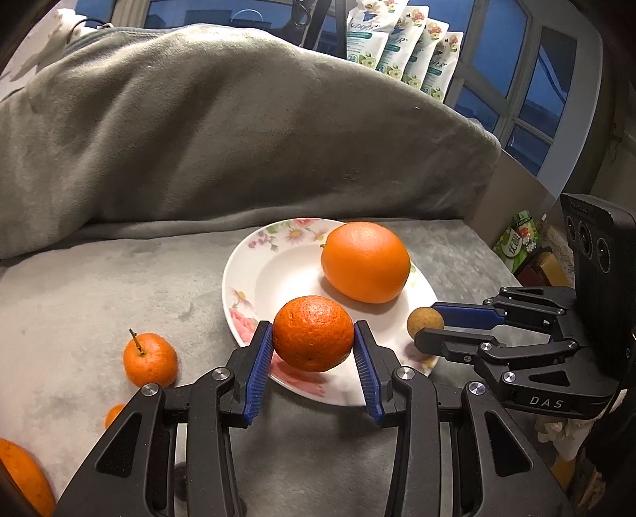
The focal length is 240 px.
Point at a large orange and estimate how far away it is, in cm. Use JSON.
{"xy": [365, 261], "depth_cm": 17.3}
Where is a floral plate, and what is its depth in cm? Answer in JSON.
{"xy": [274, 266], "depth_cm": 20.3}
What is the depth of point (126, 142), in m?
0.139
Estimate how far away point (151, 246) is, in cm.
20.0
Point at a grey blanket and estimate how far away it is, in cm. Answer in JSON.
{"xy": [195, 128], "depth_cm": 17.3}
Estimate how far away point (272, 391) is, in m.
0.141
